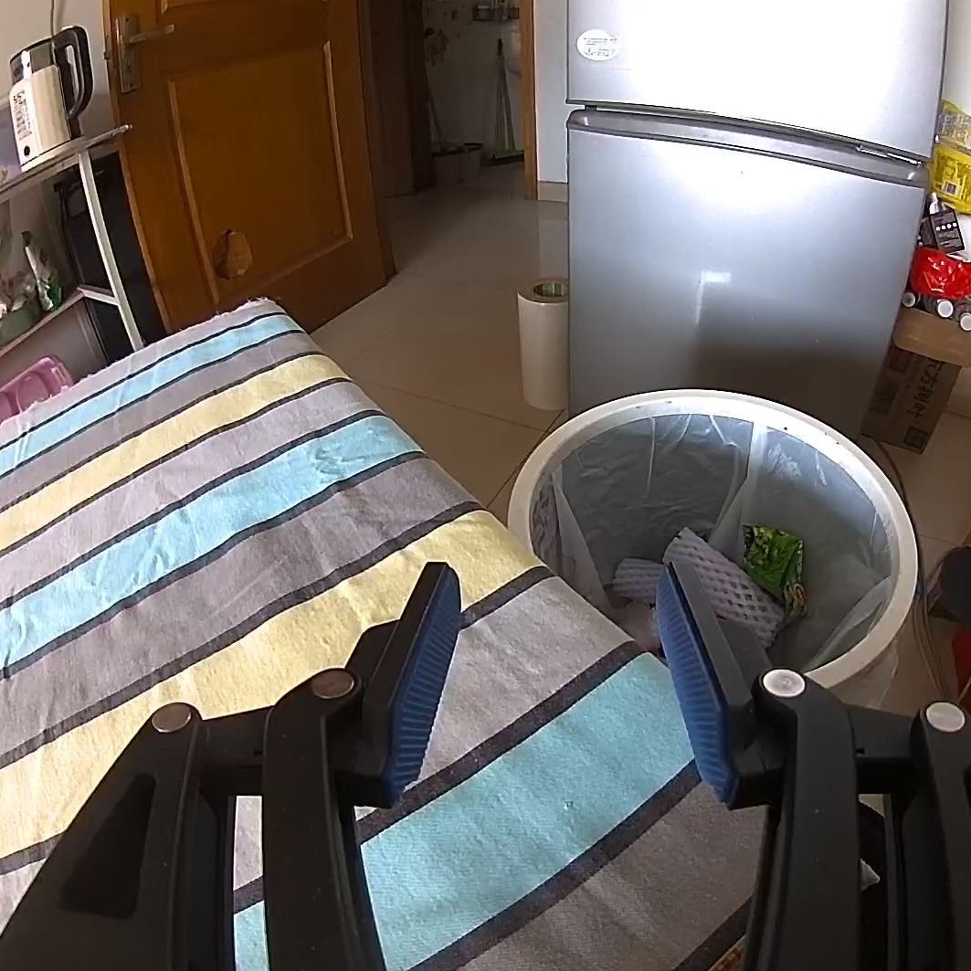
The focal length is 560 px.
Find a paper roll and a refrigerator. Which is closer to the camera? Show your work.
Paper roll: at (546, 300), depth: about 104.5 cm
Refrigerator: at (708, 77), depth: about 56.9 cm
Compare the depths: 56.9 < 104.5
Closer to the camera: refrigerator
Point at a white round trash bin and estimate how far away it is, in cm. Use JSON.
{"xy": [642, 469], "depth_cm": 42.2}
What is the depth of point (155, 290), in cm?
100.1
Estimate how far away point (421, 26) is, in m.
2.419
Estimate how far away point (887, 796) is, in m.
0.061
